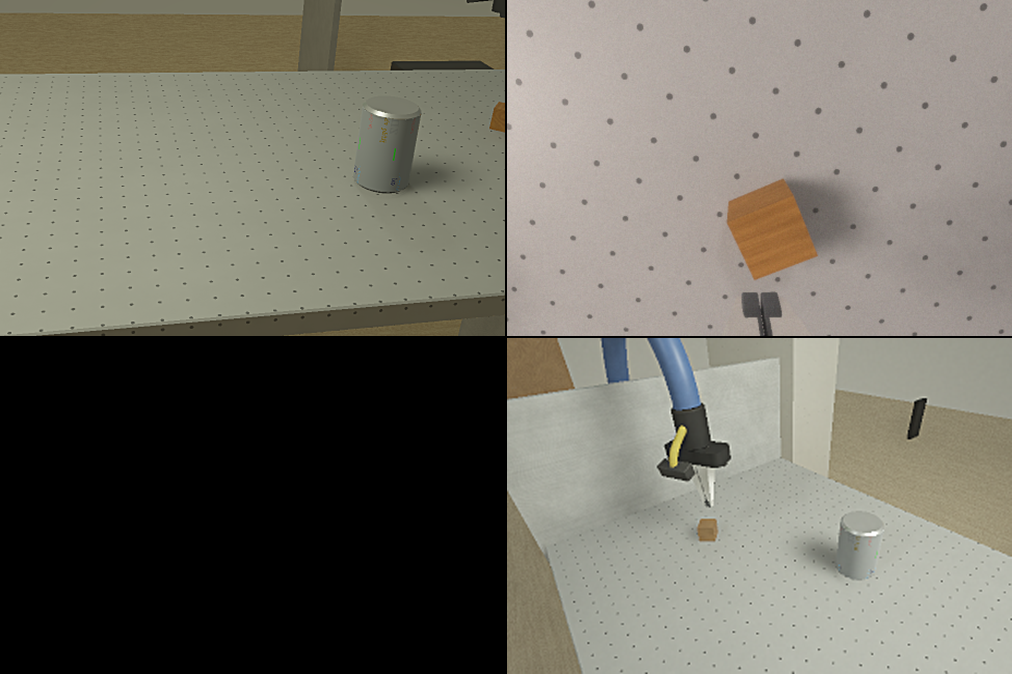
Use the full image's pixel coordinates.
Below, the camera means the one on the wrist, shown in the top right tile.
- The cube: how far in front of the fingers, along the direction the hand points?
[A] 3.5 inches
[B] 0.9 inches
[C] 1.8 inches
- [C]
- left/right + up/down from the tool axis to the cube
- 0.4 inches to the right, 0.5 inches up
